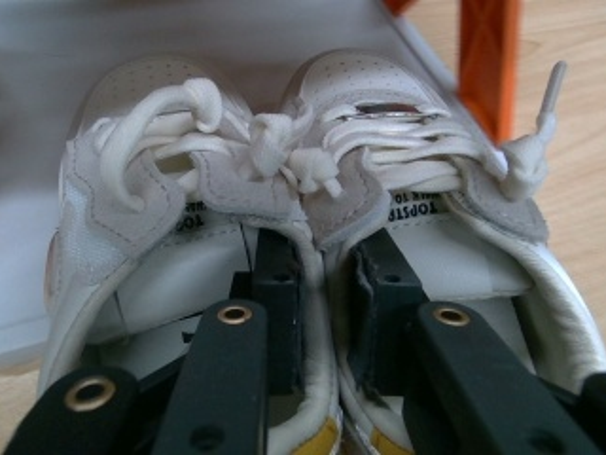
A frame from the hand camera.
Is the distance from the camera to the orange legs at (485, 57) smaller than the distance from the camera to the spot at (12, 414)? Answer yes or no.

No

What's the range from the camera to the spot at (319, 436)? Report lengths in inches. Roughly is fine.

Around 3 inches

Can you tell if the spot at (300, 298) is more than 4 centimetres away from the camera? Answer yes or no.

Yes

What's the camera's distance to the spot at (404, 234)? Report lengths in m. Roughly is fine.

Around 0.10 metres

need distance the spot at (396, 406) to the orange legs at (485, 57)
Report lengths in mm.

Around 164 millimetres

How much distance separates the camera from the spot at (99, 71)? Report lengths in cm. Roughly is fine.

Around 20 centimetres

